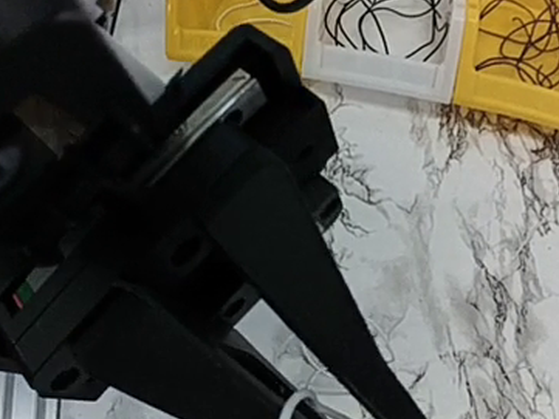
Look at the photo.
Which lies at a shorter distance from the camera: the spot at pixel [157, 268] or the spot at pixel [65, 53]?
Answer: spot at pixel [65, 53]
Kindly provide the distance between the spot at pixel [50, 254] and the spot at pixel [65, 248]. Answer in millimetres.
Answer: 4
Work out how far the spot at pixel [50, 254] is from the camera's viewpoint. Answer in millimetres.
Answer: 112
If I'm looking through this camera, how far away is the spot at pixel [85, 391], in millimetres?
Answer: 117
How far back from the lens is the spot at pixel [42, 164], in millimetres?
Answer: 64
